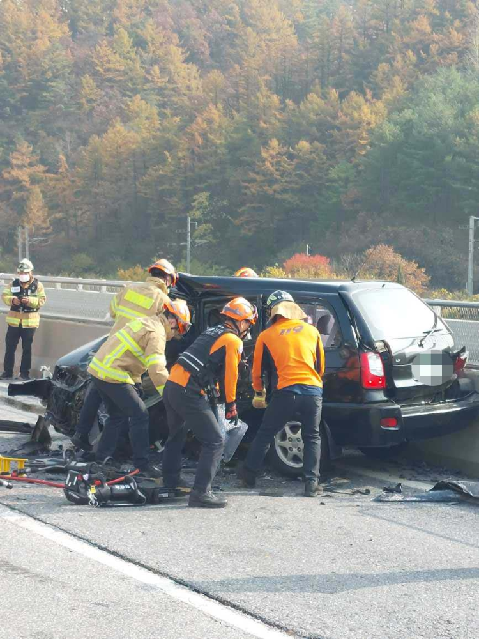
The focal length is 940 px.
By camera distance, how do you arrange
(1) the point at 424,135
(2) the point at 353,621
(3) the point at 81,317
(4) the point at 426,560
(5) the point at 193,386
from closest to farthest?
(2) the point at 353,621 < (4) the point at 426,560 < (5) the point at 193,386 < (3) the point at 81,317 < (1) the point at 424,135

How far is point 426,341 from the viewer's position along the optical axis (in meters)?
7.45

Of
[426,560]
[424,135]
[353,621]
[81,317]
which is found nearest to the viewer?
[353,621]

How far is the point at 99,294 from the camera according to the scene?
1354cm

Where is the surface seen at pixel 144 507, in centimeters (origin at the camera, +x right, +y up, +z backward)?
(-68, -135, -676)

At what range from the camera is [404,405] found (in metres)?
7.21

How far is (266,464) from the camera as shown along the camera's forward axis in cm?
805

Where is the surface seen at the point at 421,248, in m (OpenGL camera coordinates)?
(14.49, 5.63, -75.25)

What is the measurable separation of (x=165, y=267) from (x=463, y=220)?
71698mm

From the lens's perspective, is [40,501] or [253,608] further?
[40,501]

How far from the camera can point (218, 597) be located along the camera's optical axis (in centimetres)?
471

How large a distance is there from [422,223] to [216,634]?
251ft

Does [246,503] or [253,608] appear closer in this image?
[253,608]

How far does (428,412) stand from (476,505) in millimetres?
802

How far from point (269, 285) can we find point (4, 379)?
715 centimetres

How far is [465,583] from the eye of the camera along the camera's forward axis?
4.98 meters

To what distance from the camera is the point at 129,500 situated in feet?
22.2

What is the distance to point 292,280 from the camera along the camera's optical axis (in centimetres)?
782

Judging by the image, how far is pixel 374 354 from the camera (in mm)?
7090

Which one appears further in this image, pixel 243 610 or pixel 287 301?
pixel 287 301

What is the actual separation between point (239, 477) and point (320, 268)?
162 feet

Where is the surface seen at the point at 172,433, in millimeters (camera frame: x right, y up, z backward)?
(-497, -849, -7023)

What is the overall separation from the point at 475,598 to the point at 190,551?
5.53ft
